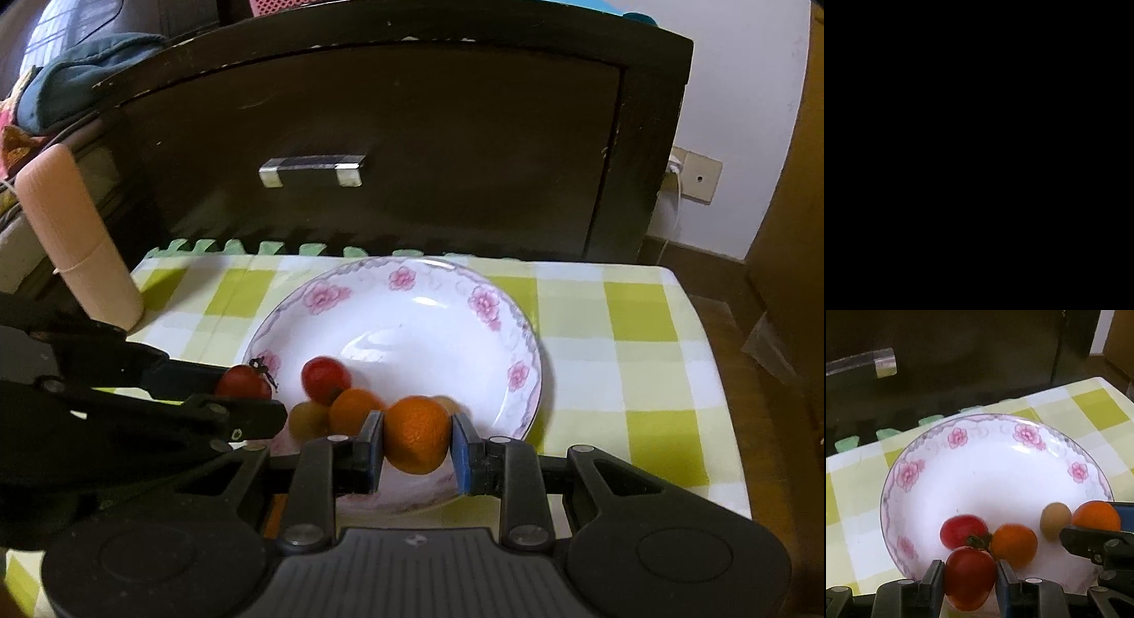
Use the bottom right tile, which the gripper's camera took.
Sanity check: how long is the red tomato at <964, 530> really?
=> around 3.4 cm
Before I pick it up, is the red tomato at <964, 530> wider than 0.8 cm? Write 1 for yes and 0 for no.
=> 1
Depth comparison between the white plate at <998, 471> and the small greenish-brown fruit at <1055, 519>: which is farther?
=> The white plate is deeper.
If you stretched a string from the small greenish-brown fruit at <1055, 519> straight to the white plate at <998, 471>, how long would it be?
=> The distance is about 7.5 cm.
